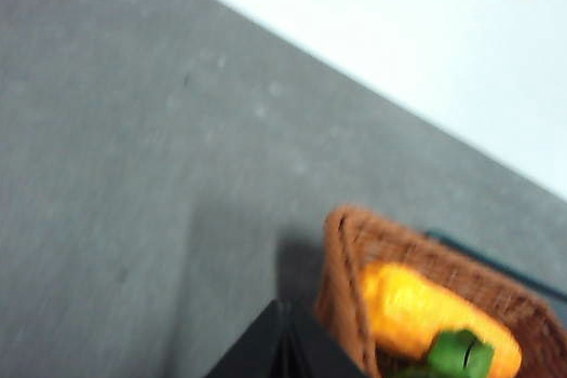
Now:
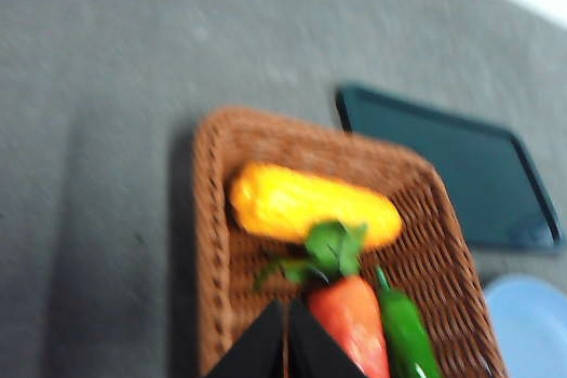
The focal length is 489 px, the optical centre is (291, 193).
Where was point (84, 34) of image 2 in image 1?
[206, 149]
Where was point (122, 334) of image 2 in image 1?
out of view
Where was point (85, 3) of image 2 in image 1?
[208, 128]
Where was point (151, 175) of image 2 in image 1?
[260, 271]
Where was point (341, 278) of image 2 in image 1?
out of view
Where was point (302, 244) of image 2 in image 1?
[423, 358]
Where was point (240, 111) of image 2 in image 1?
[361, 210]
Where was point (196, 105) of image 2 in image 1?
[298, 221]
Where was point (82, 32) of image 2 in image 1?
[205, 147]
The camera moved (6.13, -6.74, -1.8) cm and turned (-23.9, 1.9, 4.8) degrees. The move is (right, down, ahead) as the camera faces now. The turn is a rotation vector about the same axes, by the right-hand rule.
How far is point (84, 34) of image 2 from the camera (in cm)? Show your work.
Same point in image 1: (206, 149)
Lens distortion: small
With the camera's turn undone = (206, 149) rotated by (23.9, -1.9, -4.8) degrees = (163, -70)
Shift in y = -70 − 34 = -104 px
Pixels from centre = -70 − 193 = -263 px
Depth = (focal length × move down − pixels from centre × move ahead) ÷ shift = (489 × (-6.74) − (-263) × (-1.8)) ÷ (-104) = (-3295.86 − 473.4) ÷ (-104) = -3769.26 ÷ (-104) = 36.2 cm
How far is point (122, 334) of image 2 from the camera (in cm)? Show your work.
Same point in image 1: out of view, so can't triangulate
Depth by eye ≈ 26.6 cm
